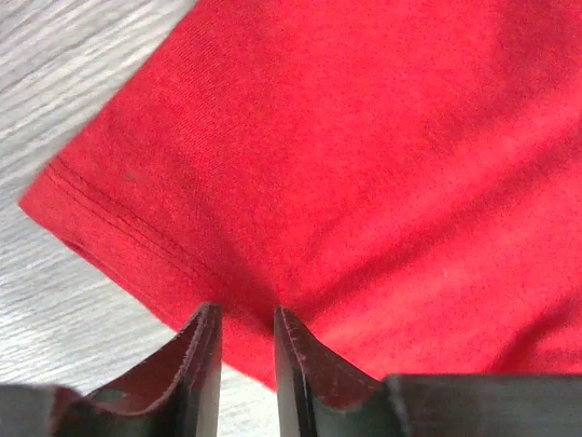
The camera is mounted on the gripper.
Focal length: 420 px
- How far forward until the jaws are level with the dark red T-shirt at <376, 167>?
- 1.0 in.
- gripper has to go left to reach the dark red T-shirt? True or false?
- False.
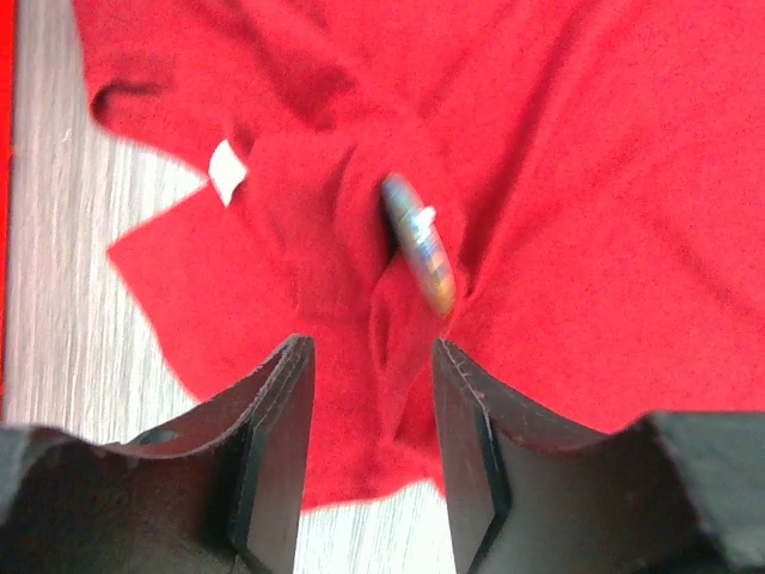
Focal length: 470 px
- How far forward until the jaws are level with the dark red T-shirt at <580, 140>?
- 4.3 in.
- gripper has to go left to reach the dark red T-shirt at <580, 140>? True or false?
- False.
